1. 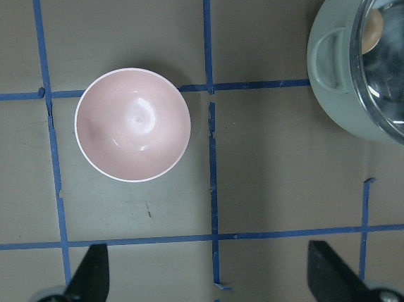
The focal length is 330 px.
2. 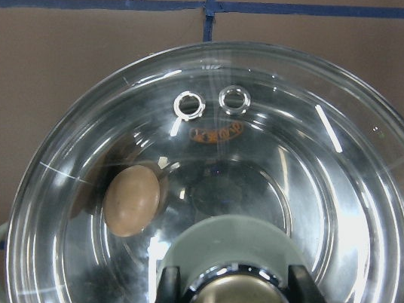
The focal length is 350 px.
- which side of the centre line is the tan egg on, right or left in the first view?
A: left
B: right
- B
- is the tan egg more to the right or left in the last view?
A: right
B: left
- B
